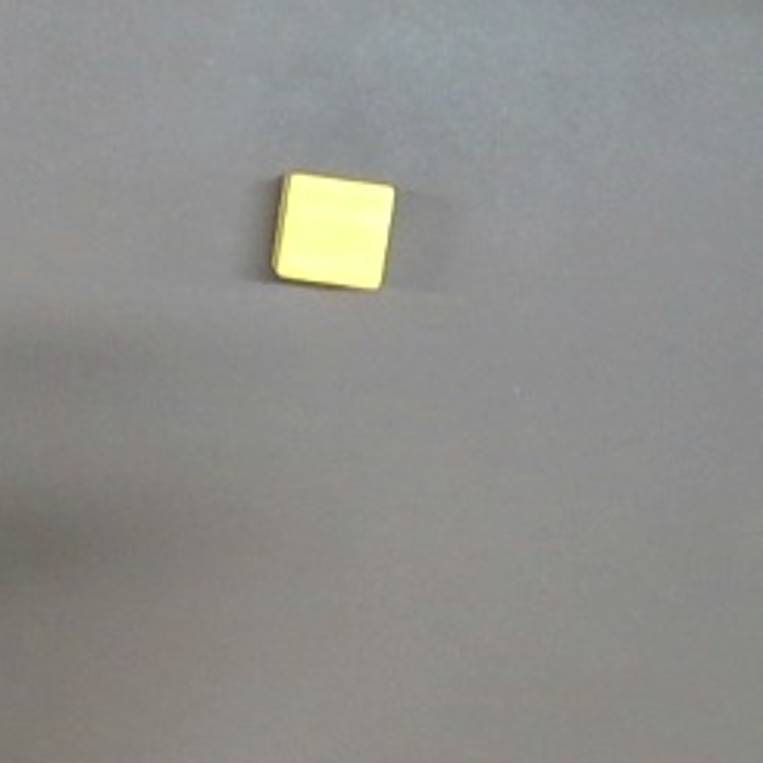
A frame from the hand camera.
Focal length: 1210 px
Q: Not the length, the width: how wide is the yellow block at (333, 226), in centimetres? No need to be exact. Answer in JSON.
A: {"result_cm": 5}
